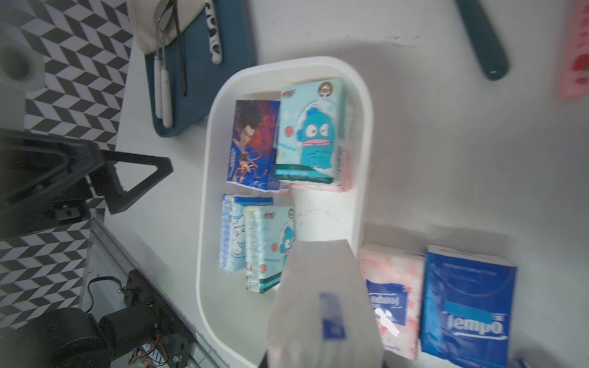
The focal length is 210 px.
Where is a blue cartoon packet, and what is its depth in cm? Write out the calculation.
Location: (311, 129)
Opposite edges: (278, 128), (345, 132)
Apparent size = sqrt((345 - 278)^2 + (132 - 128)^2) = 67 px
Physical size ≈ 5.3 cm
Depth = focal length * physical size / apparent size = 210 * 5.3 / 67 = 16.6 cm
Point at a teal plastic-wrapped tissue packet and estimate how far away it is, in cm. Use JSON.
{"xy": [268, 220], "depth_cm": 19.1}
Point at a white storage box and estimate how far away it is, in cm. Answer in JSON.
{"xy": [328, 213], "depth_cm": 21.0}
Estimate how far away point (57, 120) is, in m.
0.406
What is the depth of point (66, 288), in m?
0.494
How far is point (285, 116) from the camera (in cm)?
16.5
